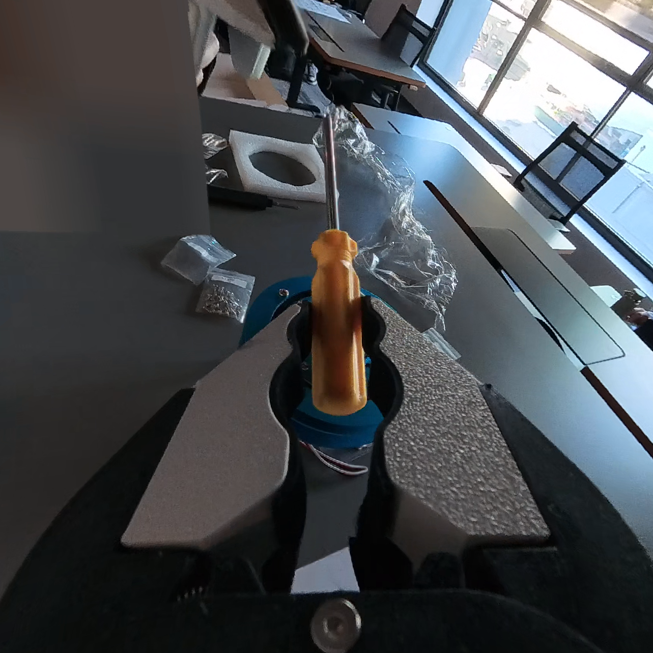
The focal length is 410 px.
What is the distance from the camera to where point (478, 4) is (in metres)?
4.239

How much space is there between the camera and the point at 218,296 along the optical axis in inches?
14.00

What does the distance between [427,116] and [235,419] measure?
5123mm

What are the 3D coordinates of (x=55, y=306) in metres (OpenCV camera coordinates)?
(-0.194, -0.014, 0.305)

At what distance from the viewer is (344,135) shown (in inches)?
24.64

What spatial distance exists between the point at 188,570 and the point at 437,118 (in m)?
5.028

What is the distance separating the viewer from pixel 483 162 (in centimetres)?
248.3

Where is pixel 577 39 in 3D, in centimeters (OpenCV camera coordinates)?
(208.6, -236.7, 338.9)

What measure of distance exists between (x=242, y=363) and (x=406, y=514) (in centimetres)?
5.4

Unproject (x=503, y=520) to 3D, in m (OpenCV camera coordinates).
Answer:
(0.029, 0.031, 0.064)

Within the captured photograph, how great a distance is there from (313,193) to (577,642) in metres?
0.498

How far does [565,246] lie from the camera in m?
1.971

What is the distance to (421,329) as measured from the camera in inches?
16.48

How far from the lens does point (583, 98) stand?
3.378 metres

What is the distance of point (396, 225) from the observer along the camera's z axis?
53.6 centimetres

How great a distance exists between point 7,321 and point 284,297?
0.188m

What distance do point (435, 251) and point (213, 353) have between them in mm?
325

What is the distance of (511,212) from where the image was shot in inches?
27.74
